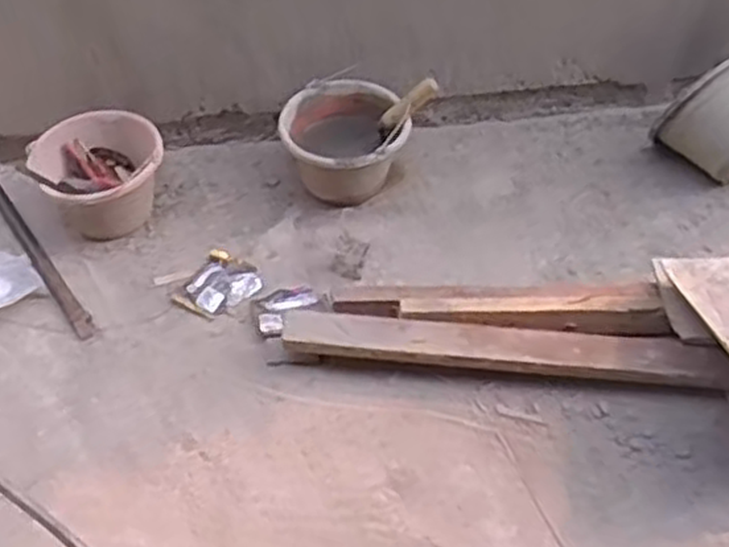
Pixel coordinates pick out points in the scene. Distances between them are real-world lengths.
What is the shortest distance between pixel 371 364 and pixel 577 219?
0.491m

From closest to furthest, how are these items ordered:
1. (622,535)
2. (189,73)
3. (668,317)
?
(622,535)
(668,317)
(189,73)

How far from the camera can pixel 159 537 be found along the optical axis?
120.2 centimetres

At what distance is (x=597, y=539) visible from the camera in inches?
47.07

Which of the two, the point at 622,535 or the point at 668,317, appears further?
the point at 668,317

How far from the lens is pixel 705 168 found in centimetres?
157.4

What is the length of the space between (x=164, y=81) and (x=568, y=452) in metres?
0.954

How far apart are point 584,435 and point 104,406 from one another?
73.5 cm

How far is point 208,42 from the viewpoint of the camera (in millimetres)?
1471

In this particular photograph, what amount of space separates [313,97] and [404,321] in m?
0.476

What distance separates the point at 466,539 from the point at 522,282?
1.527 ft

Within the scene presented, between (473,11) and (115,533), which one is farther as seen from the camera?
(473,11)

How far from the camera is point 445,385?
4.406 ft

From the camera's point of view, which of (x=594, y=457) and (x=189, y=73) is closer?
(x=594, y=457)

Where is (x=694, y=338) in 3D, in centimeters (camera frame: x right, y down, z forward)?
(48.4, 9.4, 128.0)

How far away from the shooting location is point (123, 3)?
4.615 ft

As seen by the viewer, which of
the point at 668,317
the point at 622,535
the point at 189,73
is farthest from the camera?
the point at 189,73

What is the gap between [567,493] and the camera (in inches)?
48.83

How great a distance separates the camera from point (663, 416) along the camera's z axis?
1.277 m

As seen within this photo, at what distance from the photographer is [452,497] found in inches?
48.64

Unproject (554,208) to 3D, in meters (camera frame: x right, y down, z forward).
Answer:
(0.350, -0.124, 1.574)

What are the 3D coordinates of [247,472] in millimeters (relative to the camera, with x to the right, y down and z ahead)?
(-176, 294, 1265)

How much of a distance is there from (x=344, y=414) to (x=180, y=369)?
276mm
